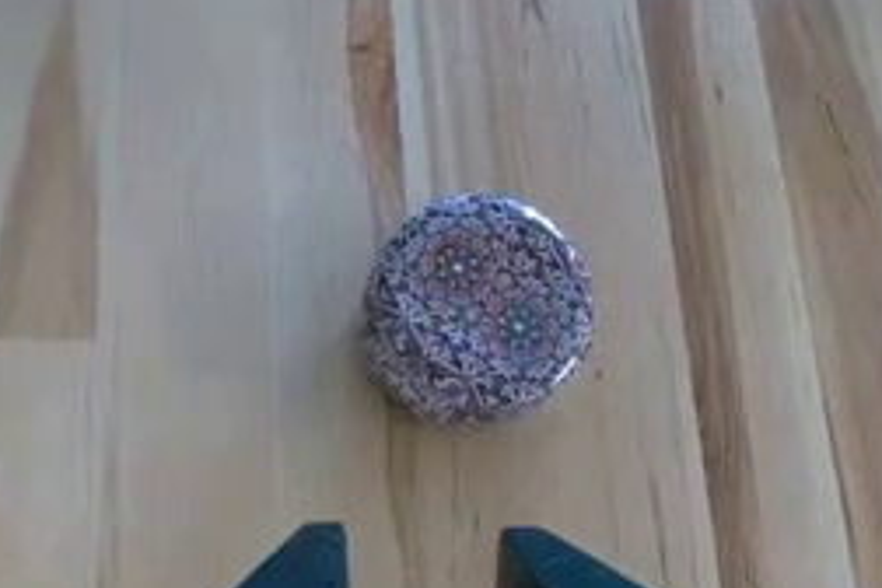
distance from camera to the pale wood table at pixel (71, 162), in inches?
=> About 13.5 inches from the camera.
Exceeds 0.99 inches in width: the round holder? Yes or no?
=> Yes.
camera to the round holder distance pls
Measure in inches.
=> Maybe 12.1 inches.
